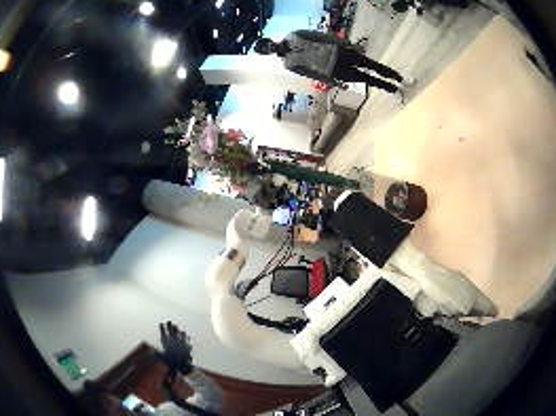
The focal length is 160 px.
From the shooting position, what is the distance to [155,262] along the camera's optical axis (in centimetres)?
174.5

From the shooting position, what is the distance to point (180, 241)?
2.189 metres

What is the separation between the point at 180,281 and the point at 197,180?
2.404 metres

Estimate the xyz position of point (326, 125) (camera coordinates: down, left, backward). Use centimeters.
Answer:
(-170.4, -100.8, -295.4)

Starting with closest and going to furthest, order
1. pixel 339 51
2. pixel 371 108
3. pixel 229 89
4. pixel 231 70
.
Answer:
pixel 339 51 < pixel 371 108 < pixel 231 70 < pixel 229 89

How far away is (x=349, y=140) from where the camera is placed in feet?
9.033

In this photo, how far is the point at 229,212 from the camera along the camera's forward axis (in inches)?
91.90

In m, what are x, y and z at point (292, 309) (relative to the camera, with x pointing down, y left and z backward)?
(1.321, -0.179, -1.880)

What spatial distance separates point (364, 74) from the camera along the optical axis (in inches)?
45.19

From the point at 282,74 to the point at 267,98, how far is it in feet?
5.502

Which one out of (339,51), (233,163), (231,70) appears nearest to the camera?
(233,163)

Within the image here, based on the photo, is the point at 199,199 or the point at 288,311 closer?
the point at 288,311

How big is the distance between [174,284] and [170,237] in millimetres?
857

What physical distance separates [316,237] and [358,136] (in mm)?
2082

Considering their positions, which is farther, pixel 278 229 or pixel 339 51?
pixel 278 229

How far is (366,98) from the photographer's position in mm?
2080

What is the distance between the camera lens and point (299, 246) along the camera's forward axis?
2544mm

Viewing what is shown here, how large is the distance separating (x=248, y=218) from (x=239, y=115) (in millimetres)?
4526

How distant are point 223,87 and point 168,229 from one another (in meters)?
4.463

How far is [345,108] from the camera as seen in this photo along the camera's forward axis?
94.69 inches

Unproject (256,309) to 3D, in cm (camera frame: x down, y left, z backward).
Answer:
(127.0, 27.0, -181.1)

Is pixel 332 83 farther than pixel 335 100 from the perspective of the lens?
No

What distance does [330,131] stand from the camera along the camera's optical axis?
9.935ft
